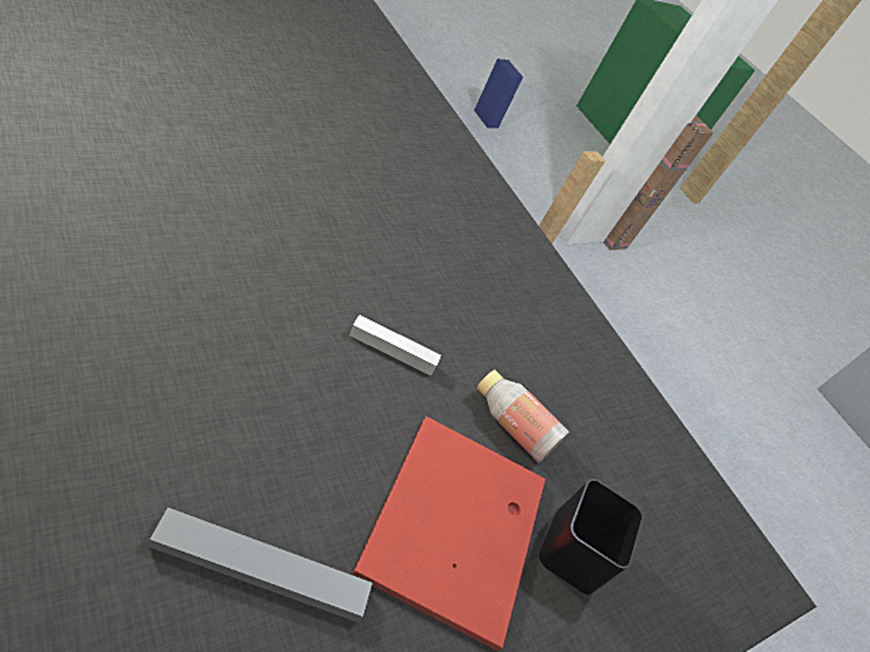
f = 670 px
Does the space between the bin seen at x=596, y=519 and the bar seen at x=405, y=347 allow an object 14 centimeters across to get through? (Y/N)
Y

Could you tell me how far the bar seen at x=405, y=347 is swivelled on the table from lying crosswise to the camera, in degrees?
18 degrees

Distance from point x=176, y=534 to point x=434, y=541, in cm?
23 centimeters

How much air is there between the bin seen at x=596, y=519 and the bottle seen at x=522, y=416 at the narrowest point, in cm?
5 centimeters

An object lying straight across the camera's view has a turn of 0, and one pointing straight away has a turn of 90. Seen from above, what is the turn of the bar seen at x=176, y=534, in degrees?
12 degrees

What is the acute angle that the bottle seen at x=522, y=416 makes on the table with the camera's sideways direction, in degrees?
44 degrees

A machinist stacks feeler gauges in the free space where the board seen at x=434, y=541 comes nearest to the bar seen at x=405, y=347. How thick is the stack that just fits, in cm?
7 centimeters

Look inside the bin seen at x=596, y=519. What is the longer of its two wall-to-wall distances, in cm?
7 centimeters

